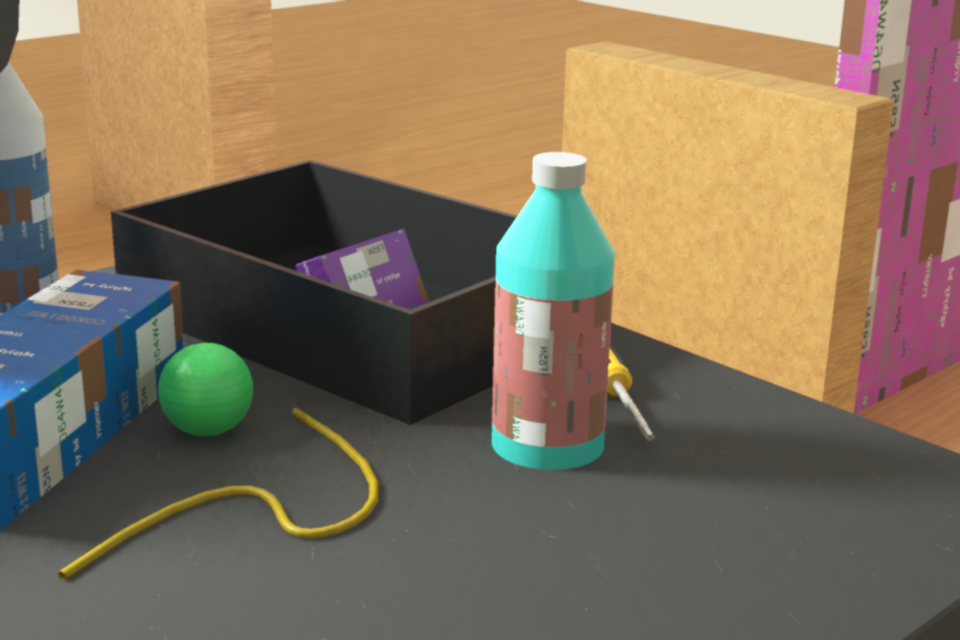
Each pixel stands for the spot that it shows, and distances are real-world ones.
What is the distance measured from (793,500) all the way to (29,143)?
1.862ft

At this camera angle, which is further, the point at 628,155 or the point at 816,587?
the point at 628,155

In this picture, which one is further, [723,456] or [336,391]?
[336,391]

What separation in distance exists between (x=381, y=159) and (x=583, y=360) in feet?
10.73

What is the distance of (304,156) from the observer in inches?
159.35

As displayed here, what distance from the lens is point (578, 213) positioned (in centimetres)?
79.9

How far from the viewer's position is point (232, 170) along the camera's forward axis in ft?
10.44

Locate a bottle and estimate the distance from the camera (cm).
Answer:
(552, 324), 80.2 cm

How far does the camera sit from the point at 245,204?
3.714ft

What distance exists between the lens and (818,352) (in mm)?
2105

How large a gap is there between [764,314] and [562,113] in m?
2.53

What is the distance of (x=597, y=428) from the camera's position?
33.17 inches

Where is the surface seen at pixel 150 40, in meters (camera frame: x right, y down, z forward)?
(-0.747, -0.633, 3.210)

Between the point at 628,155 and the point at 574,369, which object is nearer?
the point at 574,369

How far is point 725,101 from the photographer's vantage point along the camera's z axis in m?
2.12

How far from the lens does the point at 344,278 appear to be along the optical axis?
965 millimetres

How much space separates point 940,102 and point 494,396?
178.6cm

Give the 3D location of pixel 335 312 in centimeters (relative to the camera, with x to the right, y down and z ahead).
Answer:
(-9.2, -0.5, 90.6)
